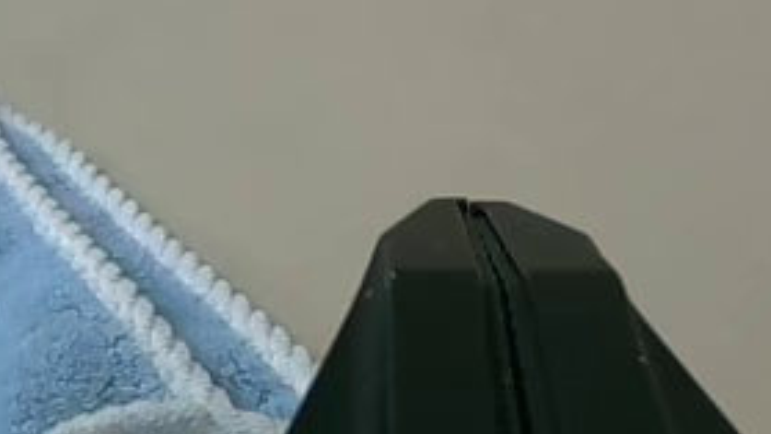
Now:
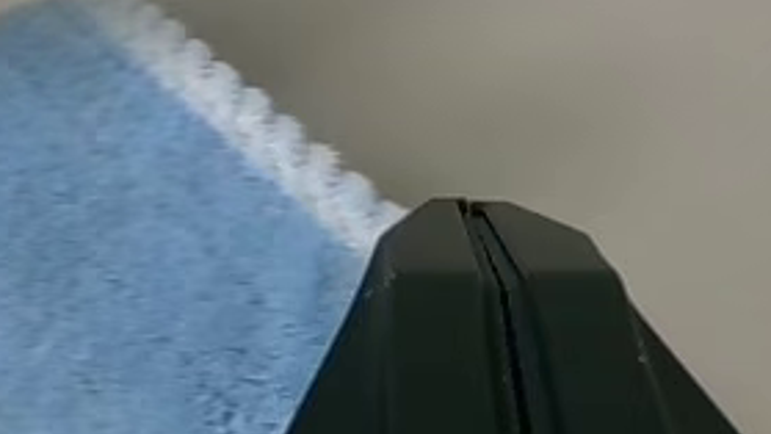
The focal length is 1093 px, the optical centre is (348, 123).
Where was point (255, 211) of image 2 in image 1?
hidden
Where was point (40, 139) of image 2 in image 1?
hidden
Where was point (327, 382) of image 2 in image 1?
on the gripper
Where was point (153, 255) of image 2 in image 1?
out of view
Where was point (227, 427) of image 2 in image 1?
out of view
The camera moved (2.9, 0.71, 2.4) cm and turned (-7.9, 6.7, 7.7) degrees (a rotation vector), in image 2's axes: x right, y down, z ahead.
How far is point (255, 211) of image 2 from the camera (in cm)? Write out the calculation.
Same point in image 1: hidden, so can't triangulate
Depth by eye ≈ 12.6 cm
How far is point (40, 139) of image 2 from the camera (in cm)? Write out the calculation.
Same point in image 1: hidden, so can't triangulate
Depth by eye ≈ 13.5 cm
